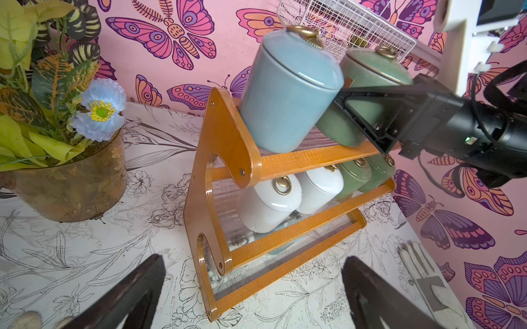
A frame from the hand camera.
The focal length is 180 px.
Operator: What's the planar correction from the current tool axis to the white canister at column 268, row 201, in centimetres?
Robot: Right by 1.6 centimeters; down by 5.4 centimeters
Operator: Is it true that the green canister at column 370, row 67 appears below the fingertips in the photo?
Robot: No
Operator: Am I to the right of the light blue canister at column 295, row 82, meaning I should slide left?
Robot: No
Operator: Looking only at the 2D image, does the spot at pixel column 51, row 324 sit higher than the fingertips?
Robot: No
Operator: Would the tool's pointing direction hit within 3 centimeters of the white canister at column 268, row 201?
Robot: No
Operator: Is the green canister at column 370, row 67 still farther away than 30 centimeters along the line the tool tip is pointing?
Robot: No
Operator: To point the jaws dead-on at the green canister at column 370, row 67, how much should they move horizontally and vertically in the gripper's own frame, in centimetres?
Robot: Right by 12.4 centimeters; up by 8.3 centimeters
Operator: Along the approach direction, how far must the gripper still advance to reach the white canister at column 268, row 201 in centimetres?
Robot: Roughly 11.7 centimeters
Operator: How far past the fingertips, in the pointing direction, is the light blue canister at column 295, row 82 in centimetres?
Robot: Roughly 7.9 centimeters
